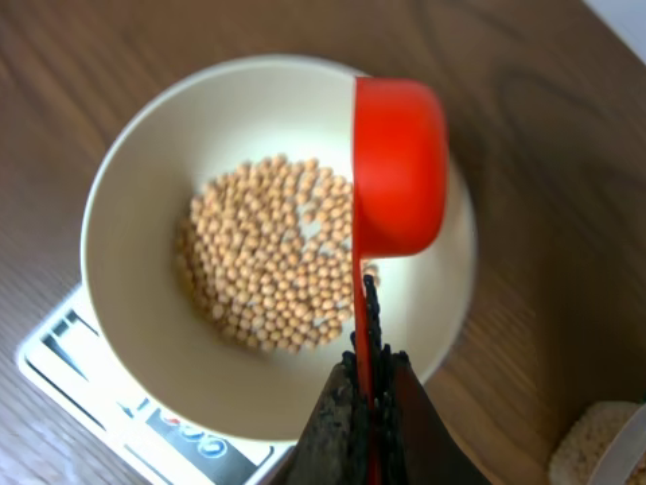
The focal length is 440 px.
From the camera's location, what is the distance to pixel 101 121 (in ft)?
0.935

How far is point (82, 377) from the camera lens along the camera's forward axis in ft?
0.849

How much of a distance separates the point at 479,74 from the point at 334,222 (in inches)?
6.80

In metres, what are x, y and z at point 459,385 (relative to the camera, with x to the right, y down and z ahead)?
(0.095, 0.100, 0.297)

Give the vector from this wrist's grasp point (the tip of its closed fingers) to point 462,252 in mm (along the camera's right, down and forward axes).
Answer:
(58, -30, 106)

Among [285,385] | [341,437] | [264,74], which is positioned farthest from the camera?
[285,385]

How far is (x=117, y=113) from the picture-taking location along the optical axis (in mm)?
287

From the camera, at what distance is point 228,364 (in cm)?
22.9

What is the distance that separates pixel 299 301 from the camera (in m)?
0.247

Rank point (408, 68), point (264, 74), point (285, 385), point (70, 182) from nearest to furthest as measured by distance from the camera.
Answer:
point (264, 74)
point (285, 385)
point (70, 182)
point (408, 68)

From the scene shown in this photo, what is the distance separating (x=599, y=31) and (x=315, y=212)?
0.942 feet

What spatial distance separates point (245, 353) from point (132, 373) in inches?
2.75

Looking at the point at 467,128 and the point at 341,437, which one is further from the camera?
the point at 467,128

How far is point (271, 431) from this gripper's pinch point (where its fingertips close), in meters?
0.107

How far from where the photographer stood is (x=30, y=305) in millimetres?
272

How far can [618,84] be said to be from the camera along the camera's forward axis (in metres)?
0.332

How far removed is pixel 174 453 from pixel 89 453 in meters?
0.053

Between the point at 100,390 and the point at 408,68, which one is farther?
the point at 408,68

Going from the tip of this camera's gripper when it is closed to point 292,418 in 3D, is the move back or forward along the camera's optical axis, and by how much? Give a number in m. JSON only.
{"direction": "forward", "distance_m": 0.103}

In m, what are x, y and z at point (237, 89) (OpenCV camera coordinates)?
(-0.039, -0.071, 0.206)

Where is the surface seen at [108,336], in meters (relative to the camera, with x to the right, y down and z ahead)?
(-0.085, 0.037, 0.181)

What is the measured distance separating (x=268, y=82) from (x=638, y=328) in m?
0.323

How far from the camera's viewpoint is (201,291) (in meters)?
0.241

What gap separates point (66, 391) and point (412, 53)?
12.24 inches

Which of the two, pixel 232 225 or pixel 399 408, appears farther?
pixel 232 225

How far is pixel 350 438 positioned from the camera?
6.6 centimetres

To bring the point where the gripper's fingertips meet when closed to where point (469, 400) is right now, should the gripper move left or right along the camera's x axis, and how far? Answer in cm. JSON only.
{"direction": "right", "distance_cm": 9.4}
